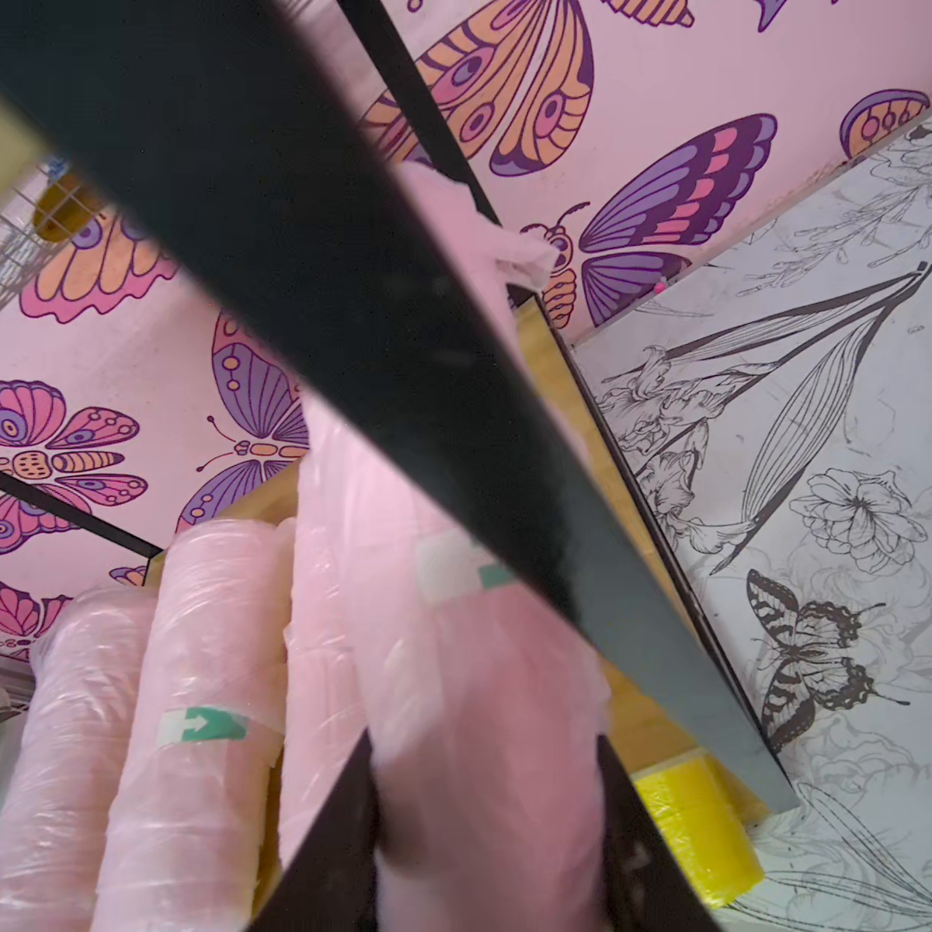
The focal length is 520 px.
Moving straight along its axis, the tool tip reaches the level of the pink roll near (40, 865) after 41 millimeters.
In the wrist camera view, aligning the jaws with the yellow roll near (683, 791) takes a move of 91 millimeters right and 145 millimeters down.
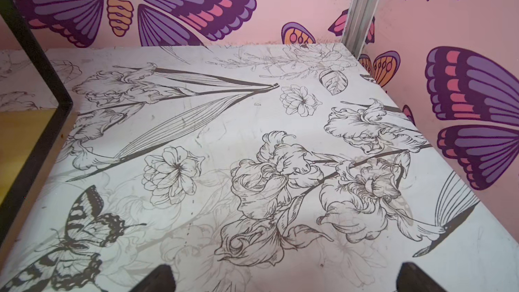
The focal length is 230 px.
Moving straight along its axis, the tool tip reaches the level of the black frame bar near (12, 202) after 73 millimeters.
